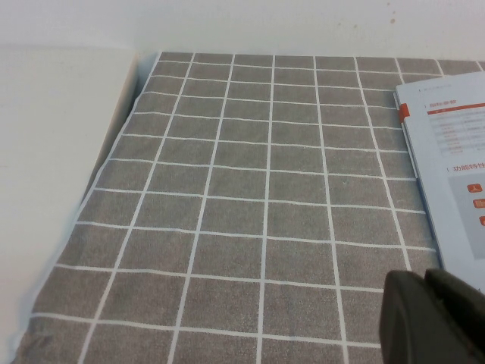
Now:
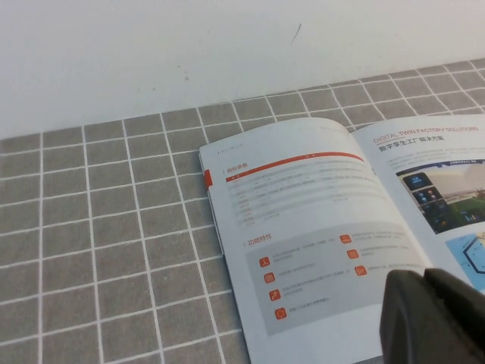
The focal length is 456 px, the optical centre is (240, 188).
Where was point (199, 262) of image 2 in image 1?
[386, 179]
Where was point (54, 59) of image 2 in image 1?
out of view
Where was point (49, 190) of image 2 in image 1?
[234, 94]
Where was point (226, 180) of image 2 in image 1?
[428, 113]
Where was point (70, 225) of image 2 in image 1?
[250, 122]
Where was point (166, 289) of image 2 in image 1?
[344, 192]
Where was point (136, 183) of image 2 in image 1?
[320, 104]
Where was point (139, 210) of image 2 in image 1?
[322, 124]
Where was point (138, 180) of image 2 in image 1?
[323, 102]
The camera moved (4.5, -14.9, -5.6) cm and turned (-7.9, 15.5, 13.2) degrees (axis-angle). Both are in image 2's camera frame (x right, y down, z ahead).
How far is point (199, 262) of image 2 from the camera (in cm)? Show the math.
Same point in image 1: (386, 179)
Lens distortion: small
Without the rotation = (386, 179) rotated by (7.9, -15.5, -13.2) degrees = (247, 99)
Shift in y = 99 − 262 = -163 px
Pixels from centre = 99 − 188 = -89 px
Depth = (focal length × move down − pixels from centre × move ahead) ÷ shift = (456 × (-14.9) − (-89) × (-5.6)) ÷ (-163) = (-6794.4 − 498.4) ÷ (-163) = -7292.8 ÷ (-163) = 44.7 cm
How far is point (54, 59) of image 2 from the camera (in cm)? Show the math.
Same point in image 1: out of view, so can't triangulate
Depth by eye ≈ 50.6 cm
